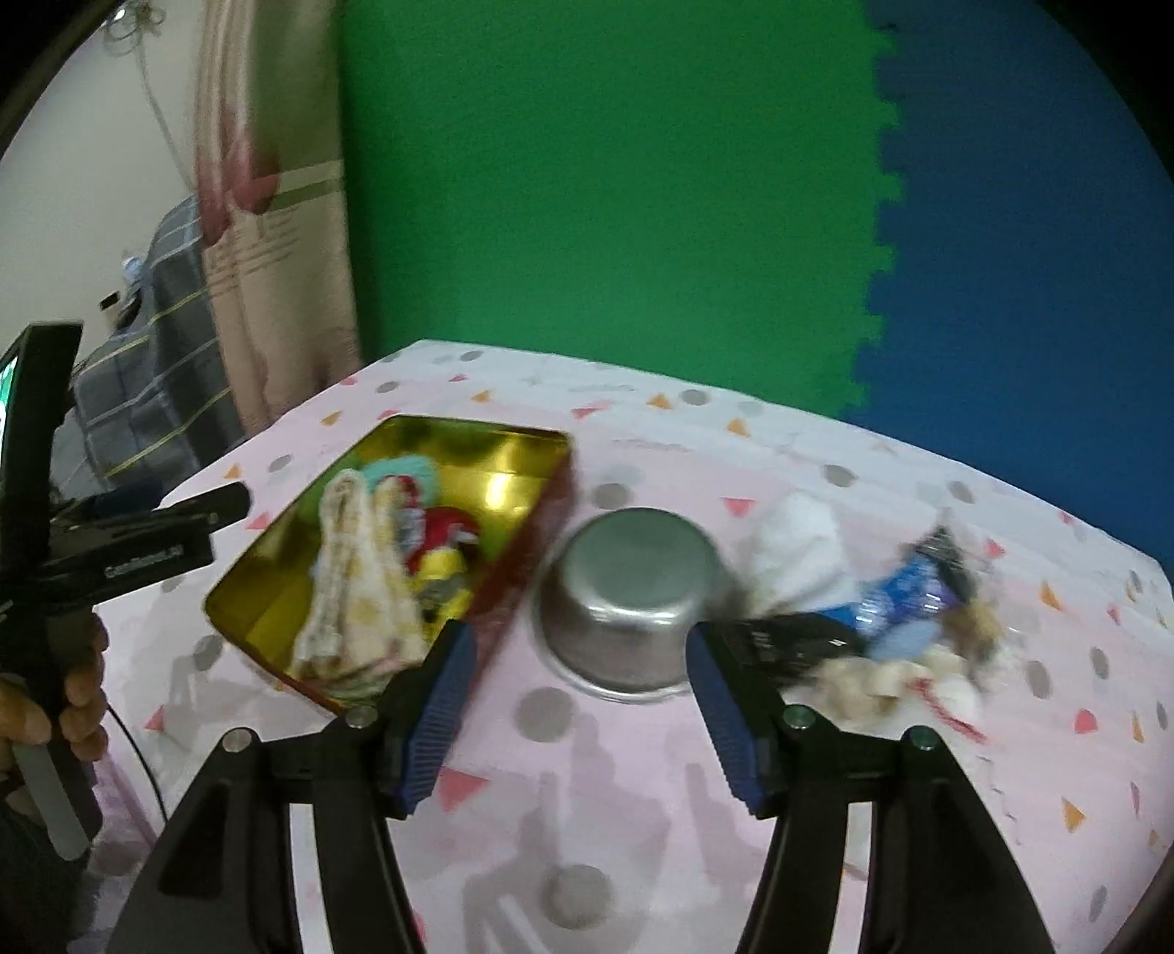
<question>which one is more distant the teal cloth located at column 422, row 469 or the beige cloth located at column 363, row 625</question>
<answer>The teal cloth</answer>
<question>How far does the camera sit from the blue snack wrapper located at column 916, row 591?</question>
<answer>Approx. 191 mm</answer>
